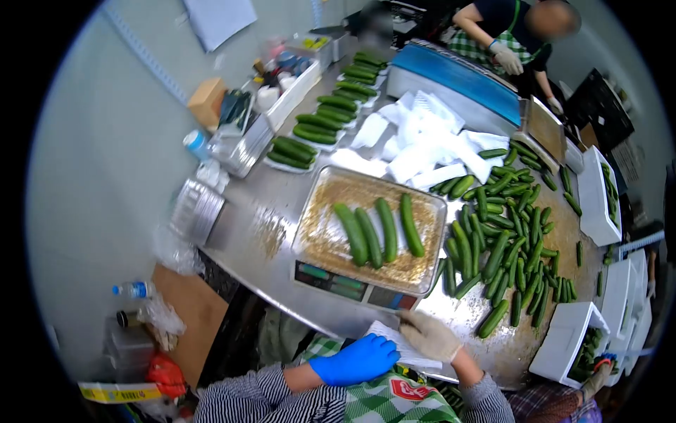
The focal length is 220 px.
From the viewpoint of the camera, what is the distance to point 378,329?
1.298 ft

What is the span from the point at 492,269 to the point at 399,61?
29.88 inches

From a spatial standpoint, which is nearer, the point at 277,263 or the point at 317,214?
the point at 317,214

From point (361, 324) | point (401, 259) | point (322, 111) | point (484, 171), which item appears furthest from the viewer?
point (322, 111)

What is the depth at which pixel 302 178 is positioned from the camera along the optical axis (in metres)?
0.653

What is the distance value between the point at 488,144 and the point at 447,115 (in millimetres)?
179

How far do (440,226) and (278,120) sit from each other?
609 millimetres

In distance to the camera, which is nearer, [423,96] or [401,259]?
[401,259]

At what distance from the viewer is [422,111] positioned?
661mm

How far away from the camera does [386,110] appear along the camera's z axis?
27.82 inches

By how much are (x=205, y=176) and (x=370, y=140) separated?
56.9cm

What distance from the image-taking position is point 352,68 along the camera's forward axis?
0.751 m

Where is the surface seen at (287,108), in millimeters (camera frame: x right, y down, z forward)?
(-230, -369, 670)

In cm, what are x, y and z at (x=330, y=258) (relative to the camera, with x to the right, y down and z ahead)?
(-4.9, 9.9, 46.8)

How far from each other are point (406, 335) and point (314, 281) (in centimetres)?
26.8

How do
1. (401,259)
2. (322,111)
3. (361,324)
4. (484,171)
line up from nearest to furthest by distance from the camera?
(401,259), (361,324), (484,171), (322,111)

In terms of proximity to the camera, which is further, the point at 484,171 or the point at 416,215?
the point at 484,171

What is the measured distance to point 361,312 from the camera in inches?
21.20

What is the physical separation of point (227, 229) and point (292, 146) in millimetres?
326

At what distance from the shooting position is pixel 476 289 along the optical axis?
0.557 m

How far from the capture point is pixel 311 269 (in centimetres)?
49.7

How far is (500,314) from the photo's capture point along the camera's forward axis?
0.492m

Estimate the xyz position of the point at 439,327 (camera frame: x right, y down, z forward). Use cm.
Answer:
(16.1, 21.0, 33.5)
